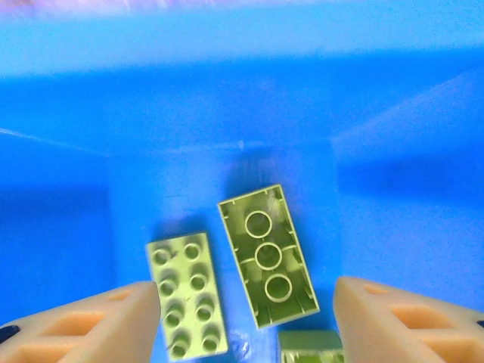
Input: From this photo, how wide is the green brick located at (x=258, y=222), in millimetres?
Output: It measures about 31 millimetres.
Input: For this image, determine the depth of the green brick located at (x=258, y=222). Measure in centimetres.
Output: It's roughly 14.6 centimetres from the lens.
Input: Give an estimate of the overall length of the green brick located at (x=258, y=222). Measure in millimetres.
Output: Probably 63 millimetres.
